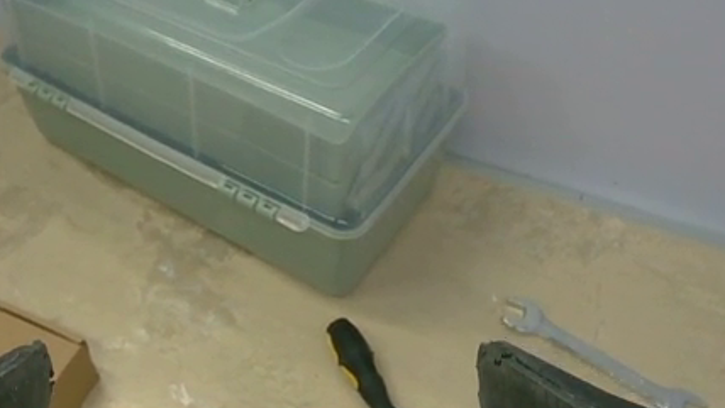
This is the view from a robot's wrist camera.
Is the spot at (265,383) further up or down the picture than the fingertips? down
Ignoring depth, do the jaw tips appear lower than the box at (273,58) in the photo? yes
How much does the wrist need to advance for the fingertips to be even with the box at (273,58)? 374 millimetres
